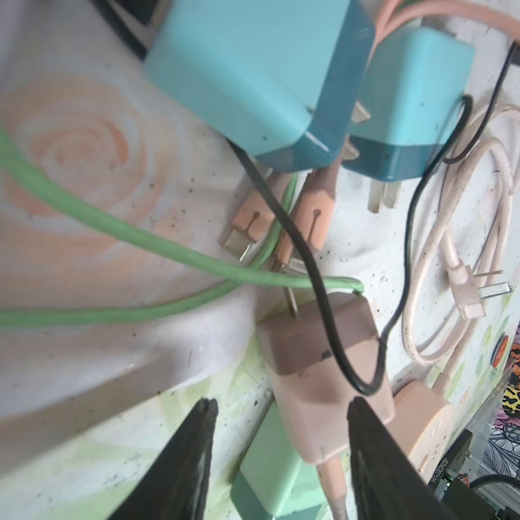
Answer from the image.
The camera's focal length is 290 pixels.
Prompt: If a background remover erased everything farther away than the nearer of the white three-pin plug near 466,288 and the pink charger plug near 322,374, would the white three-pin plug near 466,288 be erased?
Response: yes

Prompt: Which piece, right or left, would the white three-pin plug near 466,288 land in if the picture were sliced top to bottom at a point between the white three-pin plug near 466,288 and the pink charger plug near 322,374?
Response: right

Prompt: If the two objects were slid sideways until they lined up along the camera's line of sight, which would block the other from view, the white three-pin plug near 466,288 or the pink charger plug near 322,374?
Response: the pink charger plug

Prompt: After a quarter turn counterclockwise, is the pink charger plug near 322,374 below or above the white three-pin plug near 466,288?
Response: below

